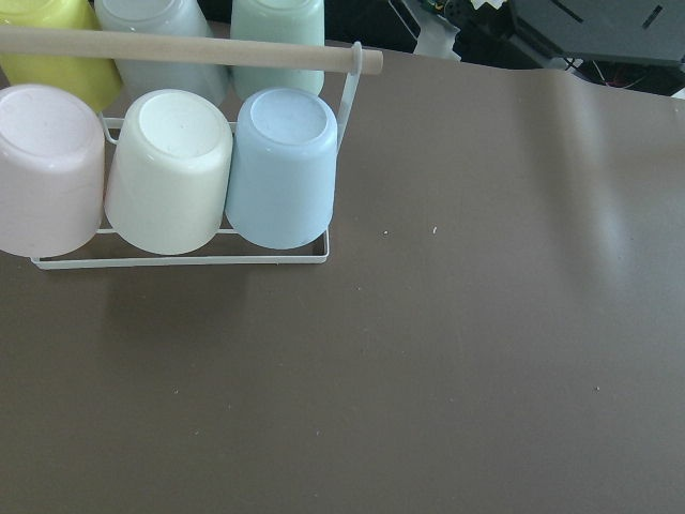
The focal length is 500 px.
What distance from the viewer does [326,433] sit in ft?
1.247

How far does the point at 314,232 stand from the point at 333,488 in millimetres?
191

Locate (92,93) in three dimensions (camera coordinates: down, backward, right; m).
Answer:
(-0.112, -0.336, -0.169)

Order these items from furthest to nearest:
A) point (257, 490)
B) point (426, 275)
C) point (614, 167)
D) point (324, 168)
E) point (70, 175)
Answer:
point (614, 167)
point (426, 275)
point (257, 490)
point (324, 168)
point (70, 175)

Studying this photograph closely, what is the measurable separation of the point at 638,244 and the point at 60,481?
0.539 m

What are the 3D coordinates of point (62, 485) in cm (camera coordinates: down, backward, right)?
(15.3, -33.5, -19.0)

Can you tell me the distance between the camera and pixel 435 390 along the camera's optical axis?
0.407 meters

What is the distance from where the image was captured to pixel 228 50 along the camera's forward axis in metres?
0.274

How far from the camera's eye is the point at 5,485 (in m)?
0.329

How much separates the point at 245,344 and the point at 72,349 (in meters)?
0.125

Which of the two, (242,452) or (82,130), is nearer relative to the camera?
(82,130)

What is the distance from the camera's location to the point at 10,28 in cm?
25.2

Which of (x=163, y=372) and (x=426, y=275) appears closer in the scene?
(x=163, y=372)

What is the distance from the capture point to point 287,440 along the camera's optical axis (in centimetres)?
37.2

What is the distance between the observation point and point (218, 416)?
36.9 cm

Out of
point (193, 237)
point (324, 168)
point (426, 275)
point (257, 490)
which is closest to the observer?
point (324, 168)

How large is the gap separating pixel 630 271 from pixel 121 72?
1.561 feet

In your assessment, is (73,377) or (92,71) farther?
(73,377)

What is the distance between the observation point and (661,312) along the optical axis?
47.6 cm

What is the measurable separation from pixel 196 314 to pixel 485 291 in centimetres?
25.0

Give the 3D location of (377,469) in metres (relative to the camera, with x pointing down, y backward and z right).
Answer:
(0.159, -0.378, 0.026)

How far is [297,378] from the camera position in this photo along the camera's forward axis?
15.33 inches

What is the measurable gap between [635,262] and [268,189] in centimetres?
38.8
